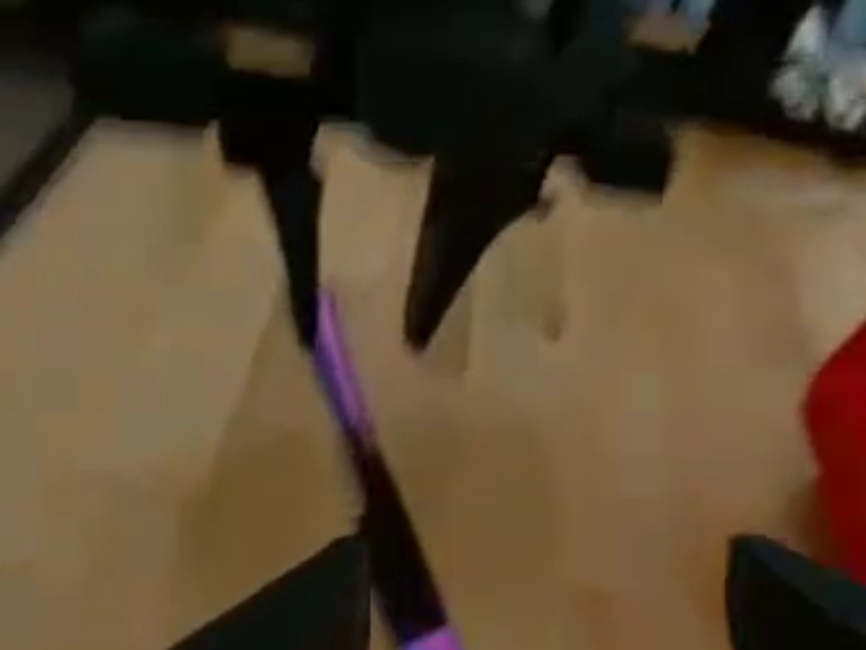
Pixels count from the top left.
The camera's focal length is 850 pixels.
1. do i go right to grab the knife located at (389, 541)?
No
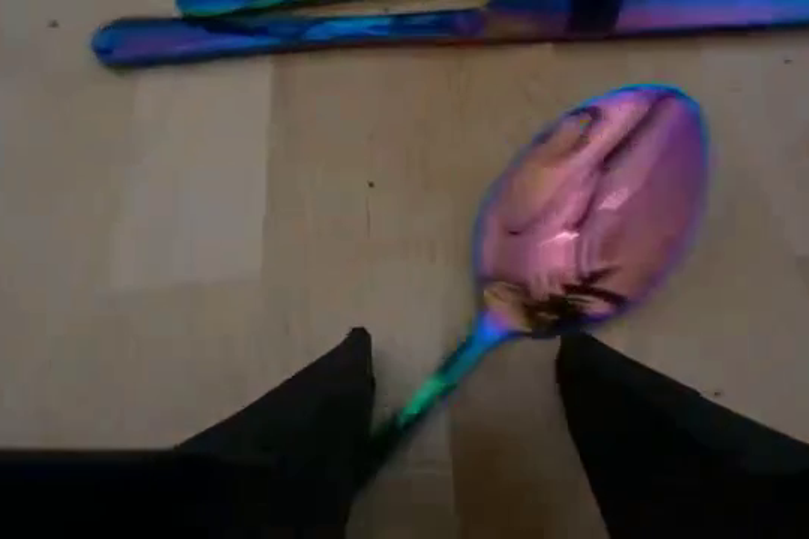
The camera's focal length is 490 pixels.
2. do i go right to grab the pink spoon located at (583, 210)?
Yes
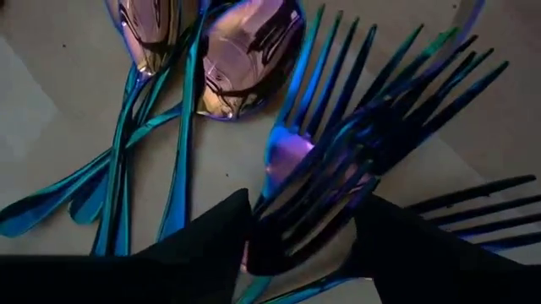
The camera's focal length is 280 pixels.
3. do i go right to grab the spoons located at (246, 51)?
No
